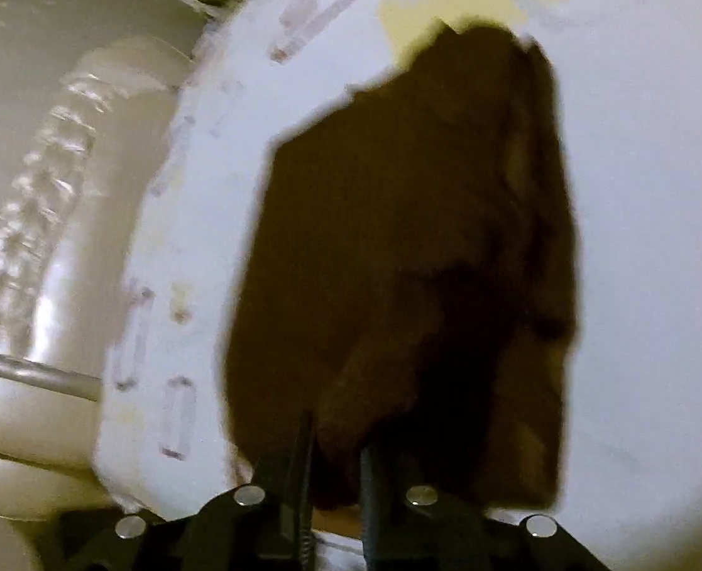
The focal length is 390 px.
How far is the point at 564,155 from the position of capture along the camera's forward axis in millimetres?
156

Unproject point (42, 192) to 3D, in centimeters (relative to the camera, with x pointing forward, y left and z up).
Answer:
(98.3, 104.4, 35.3)

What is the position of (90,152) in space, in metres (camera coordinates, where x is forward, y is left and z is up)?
(1.105, 0.925, 0.509)

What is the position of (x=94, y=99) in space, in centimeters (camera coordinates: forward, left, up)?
(117.7, 101.6, 78.7)

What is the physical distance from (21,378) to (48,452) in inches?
8.53

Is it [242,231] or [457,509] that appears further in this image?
[242,231]

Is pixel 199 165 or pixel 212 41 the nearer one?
pixel 199 165

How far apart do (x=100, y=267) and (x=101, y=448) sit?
53.8cm

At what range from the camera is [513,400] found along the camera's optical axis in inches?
5.52

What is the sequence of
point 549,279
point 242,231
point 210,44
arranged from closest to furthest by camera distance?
point 549,279 → point 242,231 → point 210,44

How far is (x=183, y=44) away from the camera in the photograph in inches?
66.18

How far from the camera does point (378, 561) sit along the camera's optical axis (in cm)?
6.2

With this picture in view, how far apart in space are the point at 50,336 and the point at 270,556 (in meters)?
1.141

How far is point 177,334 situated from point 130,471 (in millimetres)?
317

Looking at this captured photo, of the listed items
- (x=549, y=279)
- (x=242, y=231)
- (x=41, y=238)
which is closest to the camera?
(x=549, y=279)

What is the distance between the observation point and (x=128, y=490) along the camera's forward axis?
56.3 cm

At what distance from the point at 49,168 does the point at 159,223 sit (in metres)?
0.716

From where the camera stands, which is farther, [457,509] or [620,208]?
[620,208]

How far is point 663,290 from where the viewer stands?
0.110m

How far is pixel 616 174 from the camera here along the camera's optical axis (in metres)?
0.135

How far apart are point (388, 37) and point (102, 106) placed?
1428 millimetres

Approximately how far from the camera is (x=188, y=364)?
0.438 meters

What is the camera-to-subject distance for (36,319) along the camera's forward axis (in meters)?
0.836
